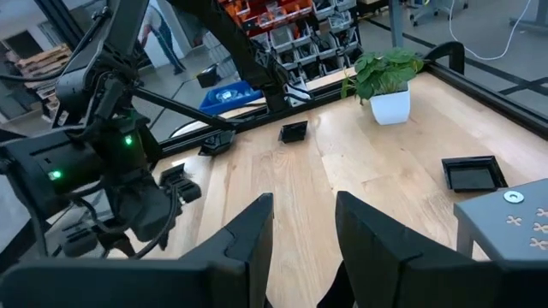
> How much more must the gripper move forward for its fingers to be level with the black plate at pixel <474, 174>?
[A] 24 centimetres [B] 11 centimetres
A
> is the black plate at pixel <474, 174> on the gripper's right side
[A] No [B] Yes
B
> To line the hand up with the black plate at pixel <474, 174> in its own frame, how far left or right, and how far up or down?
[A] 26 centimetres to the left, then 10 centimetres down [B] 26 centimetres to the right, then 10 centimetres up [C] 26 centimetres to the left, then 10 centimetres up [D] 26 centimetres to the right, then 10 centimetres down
D
